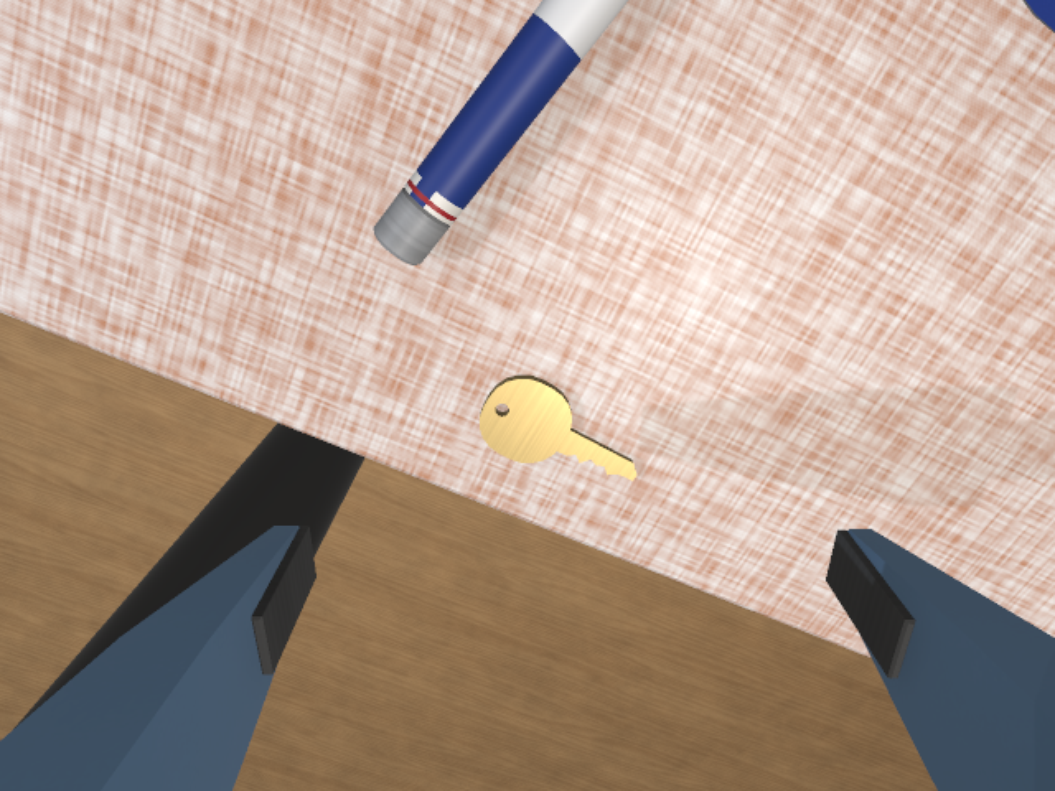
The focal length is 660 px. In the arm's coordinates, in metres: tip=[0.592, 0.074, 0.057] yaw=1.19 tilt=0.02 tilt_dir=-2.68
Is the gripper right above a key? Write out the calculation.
Key: at (541, 427)
Where the gripper would land: (562, 422)
Gap right in the image ~ -0.006 m
Gap up in the image ~ -0.001 m
Image right, in the arm's axes = (cos(yaw), sin(yaw)) = (cos(1.19), sin(1.19)) = (0.372, 0.928)
Image up, in the arm's axes = (-sin(yaw), cos(yaw)) = (-0.928, 0.372)
Move = gap right * image right + gap up * image up = -0.006 * (0.372, 0.928) + (-0.001) * (-0.928, 0.372) = (-0.001, -0.006) m
Goal = tip + move = (0.592, 0.074) + (-0.001, -0.006) = (0.591, 0.068) m
Length of the move = sqrt((-0.001)**2 + (-0.006)**2) = 0.006 m
Lined up (within 0.02 m)? 0.006 < 0.02, so yes
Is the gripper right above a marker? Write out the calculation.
Marker: at (492, 122)
Where the gripper would land: (562, 422)
Gap right in the image ~ -0.018 m
Gap up in the image ~ 0.078 m
Image right, in the arm's axes = (cos(yaw), sin(yaw)) = (cos(1.19), sin(1.19)) = (0.372, 0.928)
Image up, in the arm's axes = (-sin(yaw), cos(yaw)) = (-0.928, 0.372)
Move = gap right * image right + gap up * image up = -0.018 * (0.372, 0.928) + 0.078 * (-0.928, 0.372) = (-0.079, 0.012) m
Goal = tip + move = (0.592, 0.074) + (-0.079, 0.012) = (0.513, 0.086) m
Length of the move = sqrt((-0.079)**2 + 0.012**2) = 0.080 m
Lined up (within 0.02 m)? 0.080 >= 0.02, so no
